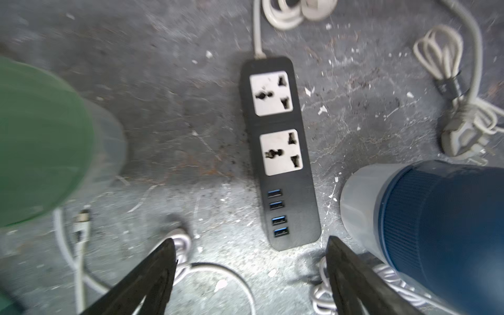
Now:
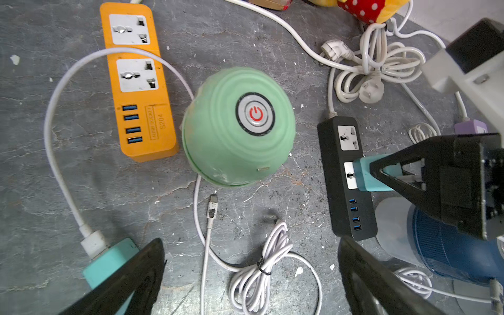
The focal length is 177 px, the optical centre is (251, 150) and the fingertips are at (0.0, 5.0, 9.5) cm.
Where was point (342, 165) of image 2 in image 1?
[258, 140]
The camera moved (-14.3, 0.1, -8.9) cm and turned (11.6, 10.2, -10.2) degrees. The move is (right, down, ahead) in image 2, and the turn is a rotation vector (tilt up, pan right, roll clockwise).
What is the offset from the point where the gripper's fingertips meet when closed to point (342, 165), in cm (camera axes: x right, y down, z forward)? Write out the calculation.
Same point in image 1: (258, 140)
Lens distortion: small
With the camera's turn undone = (258, 140) rotated by (-11.6, -10.2, 10.2) degrees = (225, 175)
Shift in x = 225 - 342 = -117 px
Pixels from centre = 225 - 251 = -26 px
Depth = (focal length × move right - pixels from centre × move ahead) / shift = (177 × (-14.3) - (-26) × (-8.9)) / (-117) = (-2531.1 - 231.4) / (-117) = -2762.5 / (-117) = 23.6 cm
Right of the camera ≈ 12.2 cm
Down from the camera ≈ 1.8 cm
Offset = (right, down, depth) - fingertips = (12.2, 1.8, 23.6) - (0.0, 5.0, 9.5) = (12.2, -3.2, 14.1) cm
Is that point where the fingertips would close? no
